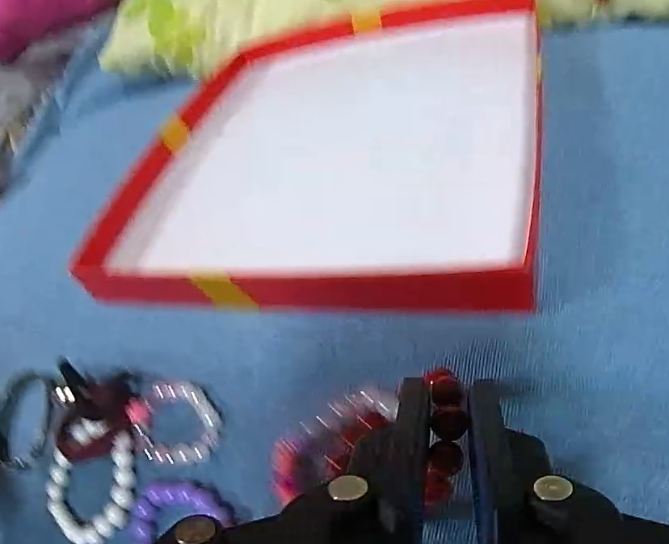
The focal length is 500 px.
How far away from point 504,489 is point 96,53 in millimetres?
785

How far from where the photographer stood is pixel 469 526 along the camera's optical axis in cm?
13.9

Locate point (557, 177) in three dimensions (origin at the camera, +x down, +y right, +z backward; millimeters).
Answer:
(-46, 107, -220)

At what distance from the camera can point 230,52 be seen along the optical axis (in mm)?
440

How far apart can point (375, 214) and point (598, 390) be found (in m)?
0.135

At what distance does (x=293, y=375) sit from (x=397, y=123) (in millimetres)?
164

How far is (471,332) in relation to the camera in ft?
0.603

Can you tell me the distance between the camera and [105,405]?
22.0 centimetres

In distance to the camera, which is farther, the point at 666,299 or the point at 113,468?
the point at 113,468

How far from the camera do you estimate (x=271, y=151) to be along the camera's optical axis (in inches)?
12.59

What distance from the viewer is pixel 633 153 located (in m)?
0.213

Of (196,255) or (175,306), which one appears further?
(196,255)

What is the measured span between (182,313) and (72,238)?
0.184m

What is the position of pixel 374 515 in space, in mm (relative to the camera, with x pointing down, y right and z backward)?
(41, 5, -77)

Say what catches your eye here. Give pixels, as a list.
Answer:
- dark red bead bracelet (447, 423)

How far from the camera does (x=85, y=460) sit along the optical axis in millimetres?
203

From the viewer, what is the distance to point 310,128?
0.318 metres
